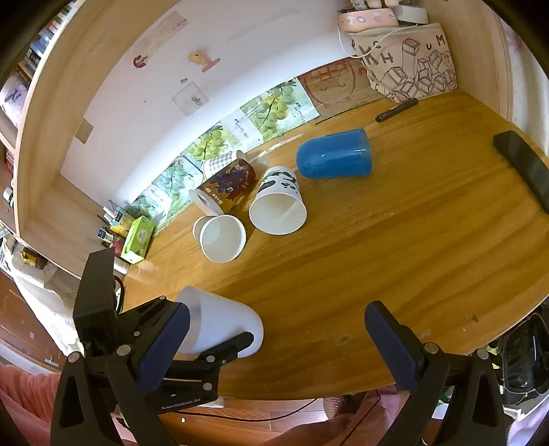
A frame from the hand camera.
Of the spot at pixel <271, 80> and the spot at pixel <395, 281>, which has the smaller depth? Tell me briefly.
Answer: The spot at pixel <395, 281> is closer.
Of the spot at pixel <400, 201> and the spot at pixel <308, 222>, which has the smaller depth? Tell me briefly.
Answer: The spot at pixel <400, 201> is closer.
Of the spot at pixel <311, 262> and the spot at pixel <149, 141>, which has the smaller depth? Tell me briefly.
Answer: The spot at pixel <311, 262> is closer.
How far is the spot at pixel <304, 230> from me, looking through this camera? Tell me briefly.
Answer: It's roughly 281 mm from the lens.
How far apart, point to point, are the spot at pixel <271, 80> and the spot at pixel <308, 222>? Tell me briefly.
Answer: About 357 mm apart.
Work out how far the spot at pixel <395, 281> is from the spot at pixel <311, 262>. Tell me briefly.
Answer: That's roughly 103 mm.
